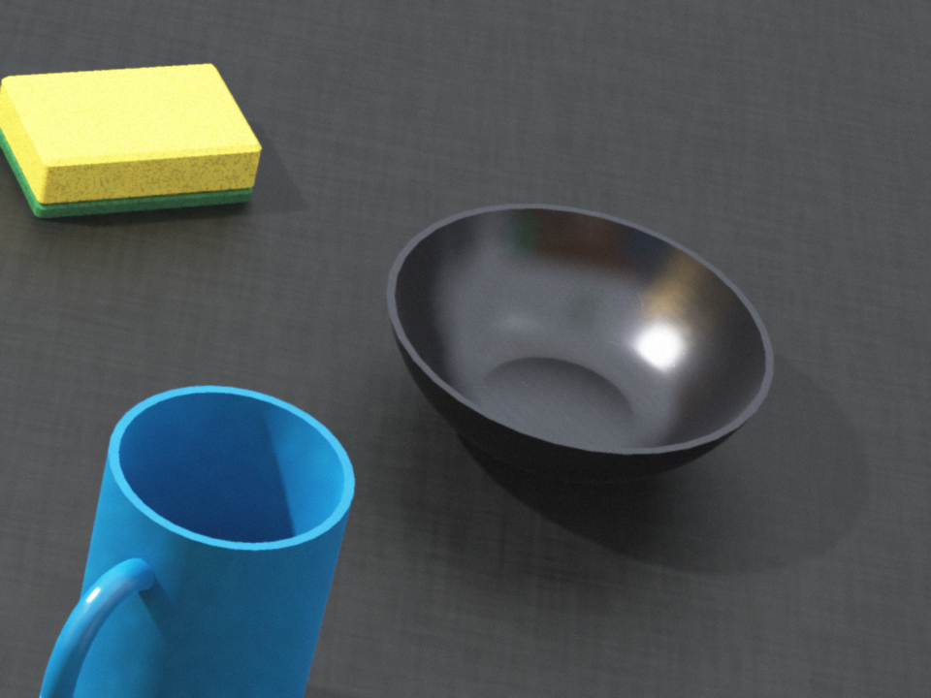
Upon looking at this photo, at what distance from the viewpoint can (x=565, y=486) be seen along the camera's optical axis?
4.268ft

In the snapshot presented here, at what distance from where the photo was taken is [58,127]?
4.469ft

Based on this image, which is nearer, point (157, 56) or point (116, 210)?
point (116, 210)

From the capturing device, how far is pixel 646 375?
135.0 cm

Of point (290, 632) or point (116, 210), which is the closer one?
point (290, 632)

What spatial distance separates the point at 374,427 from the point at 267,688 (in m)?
0.211

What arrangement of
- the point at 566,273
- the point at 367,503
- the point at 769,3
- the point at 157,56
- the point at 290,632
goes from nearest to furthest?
the point at 290,632 < the point at 367,503 < the point at 566,273 < the point at 157,56 < the point at 769,3

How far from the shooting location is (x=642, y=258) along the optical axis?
1.361 meters

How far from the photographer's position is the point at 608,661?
123.2 cm

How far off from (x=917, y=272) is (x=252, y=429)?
412mm

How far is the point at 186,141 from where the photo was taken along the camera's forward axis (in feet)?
4.503

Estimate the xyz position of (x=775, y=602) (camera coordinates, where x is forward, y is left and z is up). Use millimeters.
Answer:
(1274, -110, -90)

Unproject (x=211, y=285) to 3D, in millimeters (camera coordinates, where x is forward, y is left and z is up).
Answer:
(1351, 95, 24)

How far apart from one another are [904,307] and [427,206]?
0.194m

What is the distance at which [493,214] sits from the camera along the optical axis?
134.9 cm

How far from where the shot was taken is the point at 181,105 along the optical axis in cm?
139.0

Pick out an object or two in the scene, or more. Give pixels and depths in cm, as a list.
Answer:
- bowl (576,341): 136.0 cm

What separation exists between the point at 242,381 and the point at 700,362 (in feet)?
0.564
